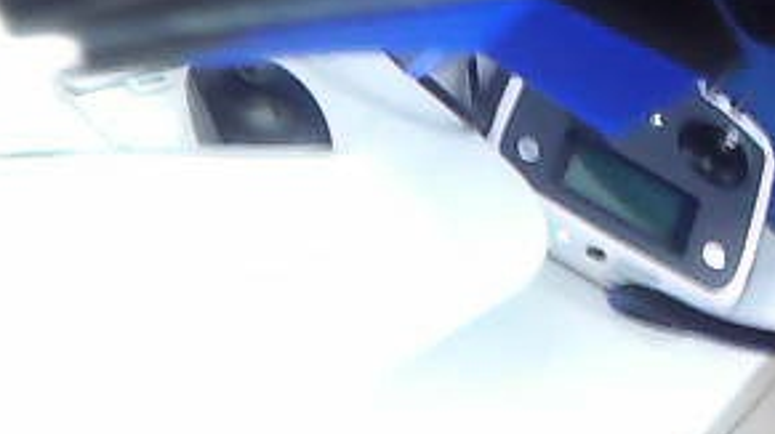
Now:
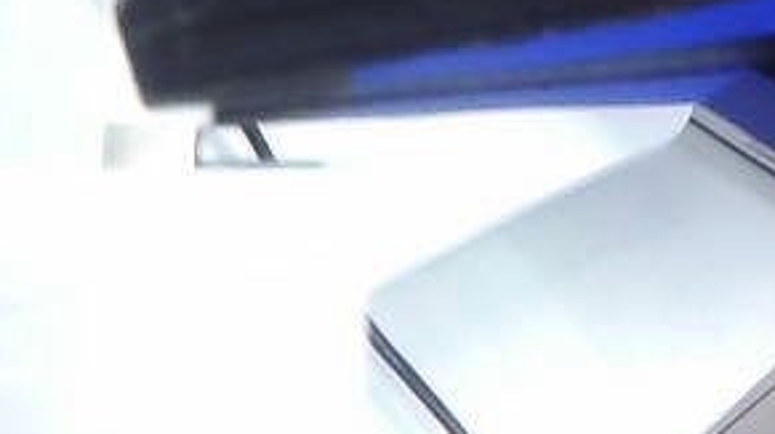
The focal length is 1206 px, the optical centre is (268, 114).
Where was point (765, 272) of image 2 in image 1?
[632, 401]
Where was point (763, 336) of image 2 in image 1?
out of view
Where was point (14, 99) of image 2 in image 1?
out of view
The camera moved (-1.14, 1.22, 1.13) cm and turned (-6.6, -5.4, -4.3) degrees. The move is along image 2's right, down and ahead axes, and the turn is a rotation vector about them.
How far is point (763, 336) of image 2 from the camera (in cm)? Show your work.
In image 1: out of view, so can't triangulate
Depth ≈ 57.1 cm
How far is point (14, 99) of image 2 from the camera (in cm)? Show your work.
In image 1: out of view, so can't triangulate
Depth ≈ 48.1 cm
